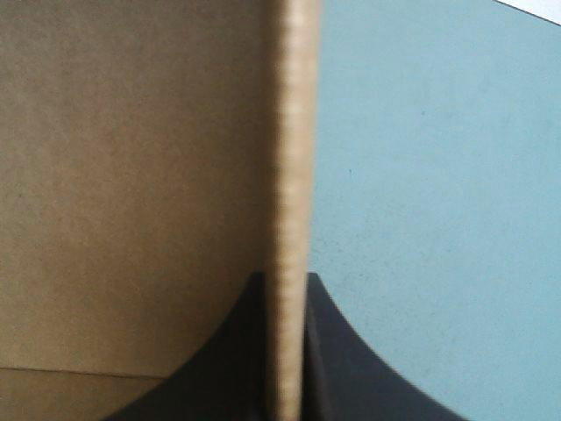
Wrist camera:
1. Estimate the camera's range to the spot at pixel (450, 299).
35.9 centimetres.
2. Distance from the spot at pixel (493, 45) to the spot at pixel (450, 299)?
23.8 centimetres.
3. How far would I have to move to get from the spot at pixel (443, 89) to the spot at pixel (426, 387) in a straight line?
25.4 centimetres.
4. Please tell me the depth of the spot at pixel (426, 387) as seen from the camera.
34.3 centimetres.
